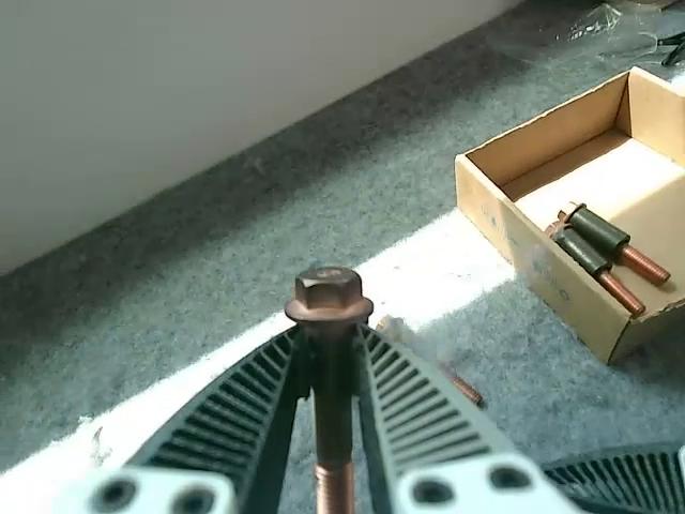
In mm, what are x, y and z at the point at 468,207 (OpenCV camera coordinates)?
(90, -36, 346)

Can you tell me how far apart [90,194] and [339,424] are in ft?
1.31

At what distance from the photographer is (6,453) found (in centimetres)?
32.3

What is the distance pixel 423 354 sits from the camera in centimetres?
29.9

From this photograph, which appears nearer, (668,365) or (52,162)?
(668,365)

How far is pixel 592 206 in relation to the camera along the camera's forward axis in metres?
0.34

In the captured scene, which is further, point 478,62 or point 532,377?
point 478,62

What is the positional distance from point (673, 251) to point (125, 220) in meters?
0.44

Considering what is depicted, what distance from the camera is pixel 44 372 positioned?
1.181ft

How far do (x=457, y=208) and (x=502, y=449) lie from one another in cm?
30.1

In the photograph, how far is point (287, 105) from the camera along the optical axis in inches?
18.45

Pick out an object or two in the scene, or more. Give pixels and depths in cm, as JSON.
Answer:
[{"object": "copper bolt", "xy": [328, 304], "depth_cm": 11.8}, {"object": "pale wall", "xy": [162, 96], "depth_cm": 40.8}]

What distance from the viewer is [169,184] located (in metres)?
0.46

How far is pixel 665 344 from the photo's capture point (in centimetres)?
27.0

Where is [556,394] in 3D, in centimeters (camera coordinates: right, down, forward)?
(11.8, 7.6, 26.7)

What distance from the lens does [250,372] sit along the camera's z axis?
0.358 ft

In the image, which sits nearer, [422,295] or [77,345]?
[422,295]

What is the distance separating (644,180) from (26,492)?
46.1cm
